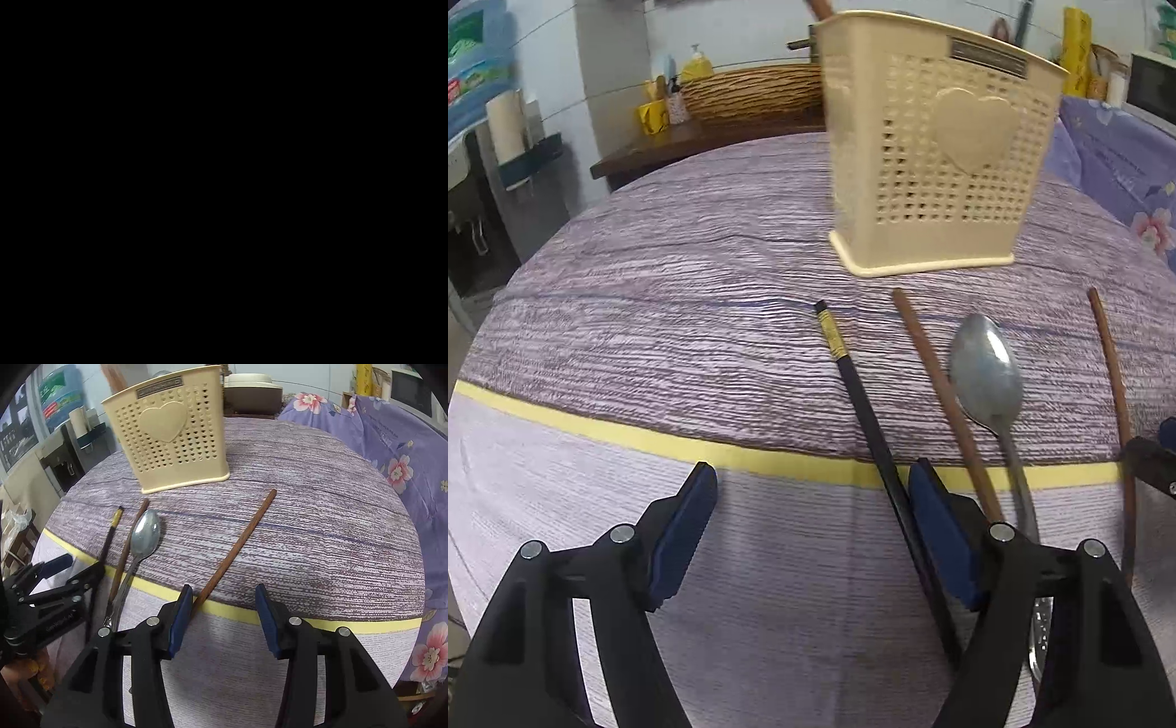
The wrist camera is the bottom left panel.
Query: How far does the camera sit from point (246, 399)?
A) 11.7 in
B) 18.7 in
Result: B) 18.7 in
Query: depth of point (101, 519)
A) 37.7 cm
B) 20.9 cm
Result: B) 20.9 cm
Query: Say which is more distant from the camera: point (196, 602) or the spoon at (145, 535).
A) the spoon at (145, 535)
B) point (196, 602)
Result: A) the spoon at (145, 535)
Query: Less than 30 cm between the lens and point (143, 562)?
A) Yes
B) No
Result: A) Yes
